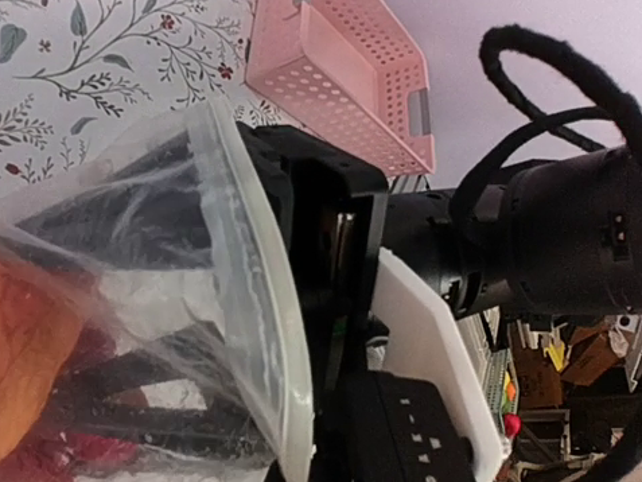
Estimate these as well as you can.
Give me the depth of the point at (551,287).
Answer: 14.0 cm.
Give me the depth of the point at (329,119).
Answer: 48.0 cm.
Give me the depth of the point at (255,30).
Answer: 43.9 cm.
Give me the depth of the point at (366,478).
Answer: 7.0 cm.
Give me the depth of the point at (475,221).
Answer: 16.9 cm.
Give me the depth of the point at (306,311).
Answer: 12.5 cm.
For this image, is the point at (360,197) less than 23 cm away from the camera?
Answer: Yes.
